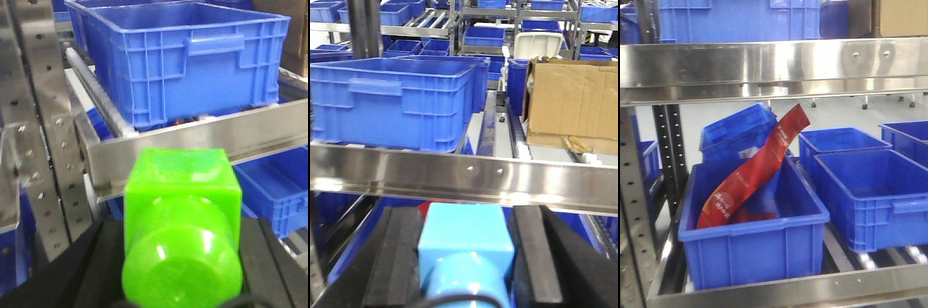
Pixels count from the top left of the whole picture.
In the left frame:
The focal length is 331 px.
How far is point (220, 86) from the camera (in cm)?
62.2
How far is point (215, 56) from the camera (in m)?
0.587
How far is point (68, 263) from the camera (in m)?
0.089
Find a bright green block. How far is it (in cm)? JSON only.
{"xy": [182, 195], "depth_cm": 9.6}
